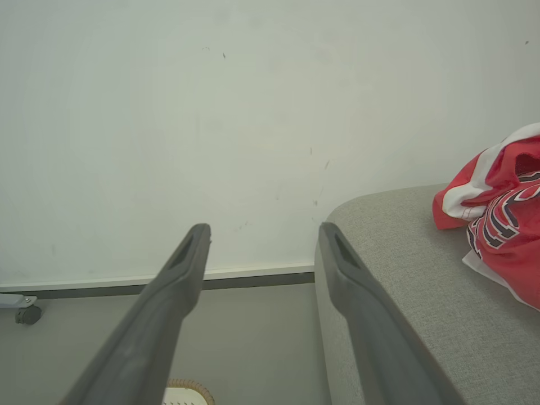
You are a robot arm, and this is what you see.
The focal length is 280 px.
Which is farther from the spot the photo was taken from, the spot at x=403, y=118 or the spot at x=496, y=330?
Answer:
spot at x=403, y=118
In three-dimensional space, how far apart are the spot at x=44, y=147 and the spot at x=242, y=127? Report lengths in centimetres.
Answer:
46.3
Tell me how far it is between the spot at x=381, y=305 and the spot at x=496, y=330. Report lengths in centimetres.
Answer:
22.5
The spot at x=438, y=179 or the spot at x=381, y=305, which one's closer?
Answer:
spot at x=381, y=305
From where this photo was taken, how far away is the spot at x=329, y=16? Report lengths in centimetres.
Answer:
49.0
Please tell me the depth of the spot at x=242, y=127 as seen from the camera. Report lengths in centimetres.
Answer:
58.2
